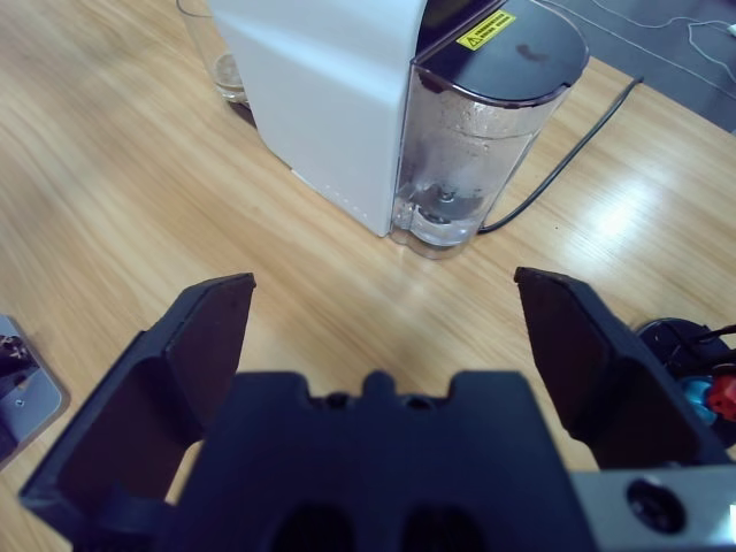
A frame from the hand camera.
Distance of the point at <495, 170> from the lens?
21.7 cm
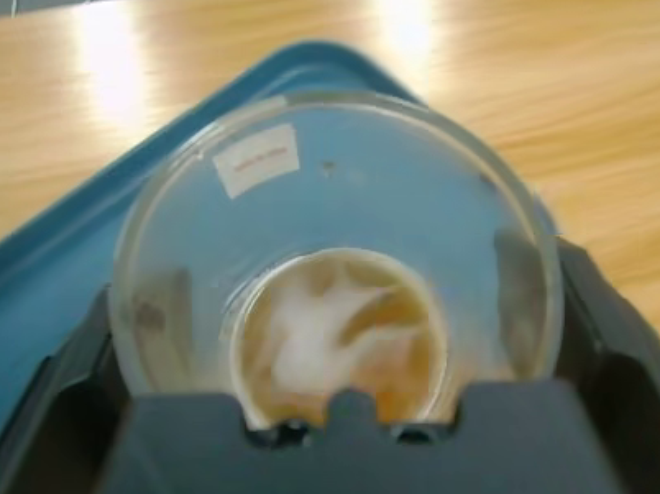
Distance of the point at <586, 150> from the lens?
24.3 cm
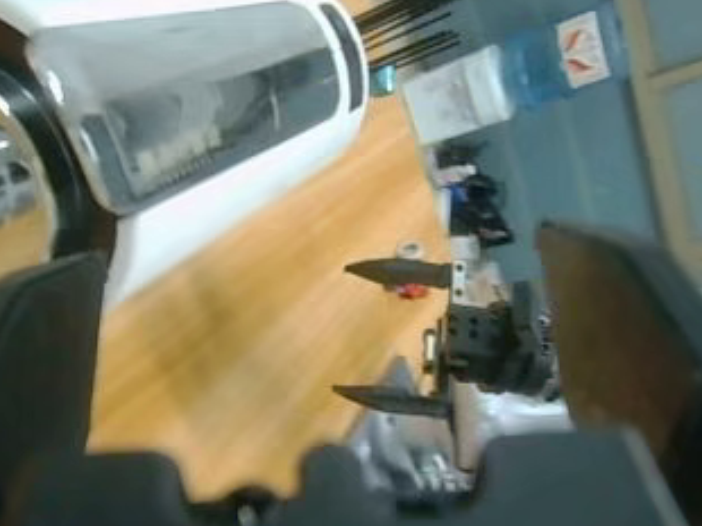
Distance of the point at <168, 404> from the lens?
46.6 cm
